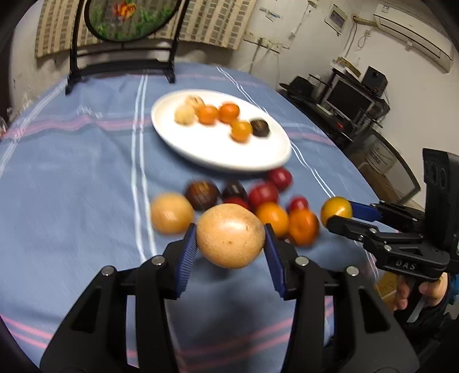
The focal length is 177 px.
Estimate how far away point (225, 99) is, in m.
0.38
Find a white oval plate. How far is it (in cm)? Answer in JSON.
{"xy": [218, 152], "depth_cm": 27.4}
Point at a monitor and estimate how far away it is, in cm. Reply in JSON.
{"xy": [349, 100], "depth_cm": 113.1}
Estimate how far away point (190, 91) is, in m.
0.34
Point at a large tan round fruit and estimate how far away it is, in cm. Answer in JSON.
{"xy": [230, 235], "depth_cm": 9.9}
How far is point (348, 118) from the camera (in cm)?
117.0
